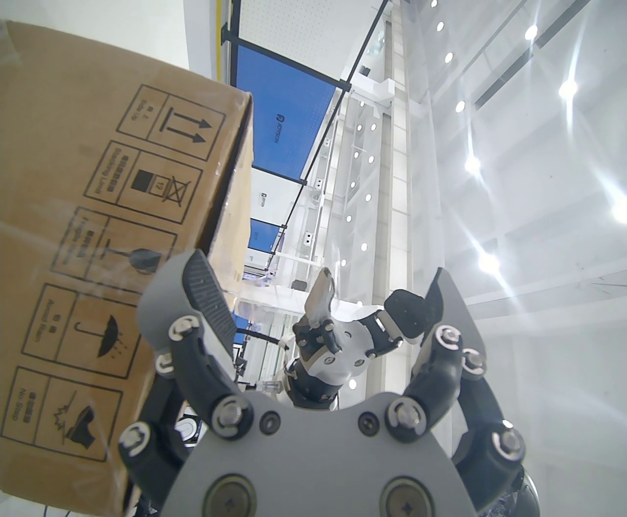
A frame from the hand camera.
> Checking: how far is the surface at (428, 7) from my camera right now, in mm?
5948 mm
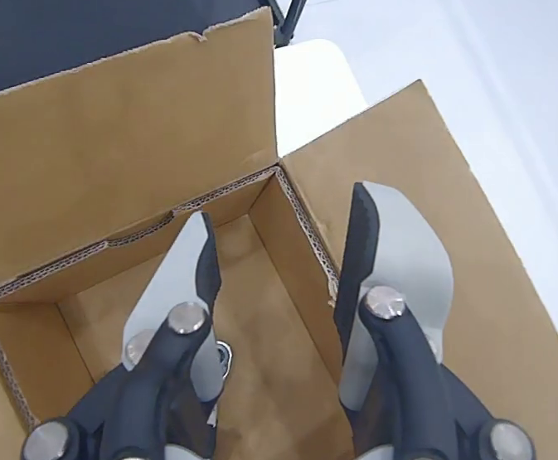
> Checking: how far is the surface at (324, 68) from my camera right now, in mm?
521 mm
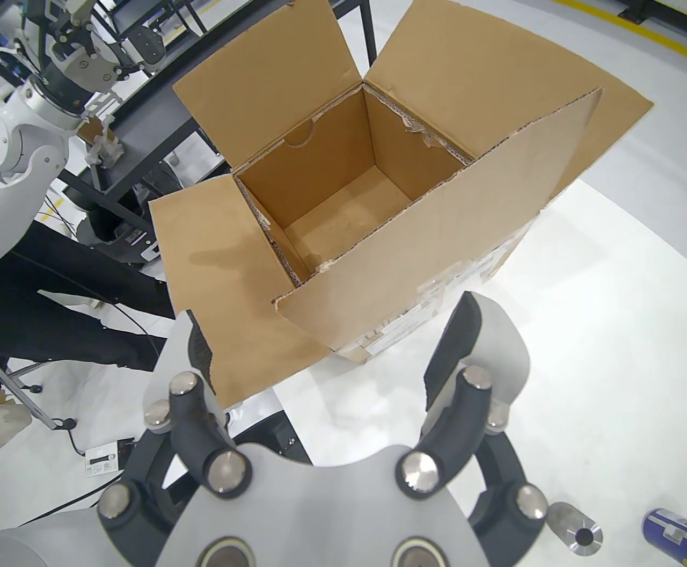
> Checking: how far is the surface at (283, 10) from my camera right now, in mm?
297 mm
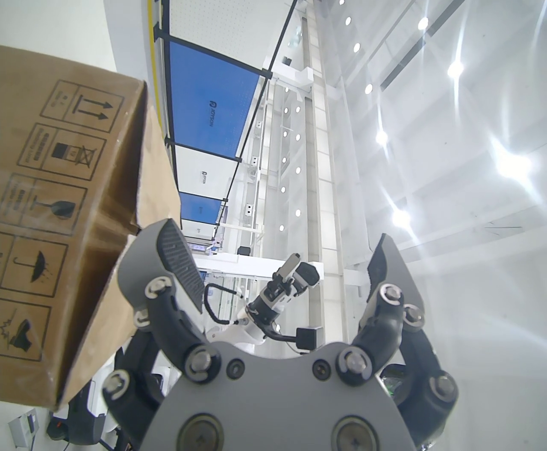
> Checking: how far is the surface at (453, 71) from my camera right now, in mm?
3369 mm
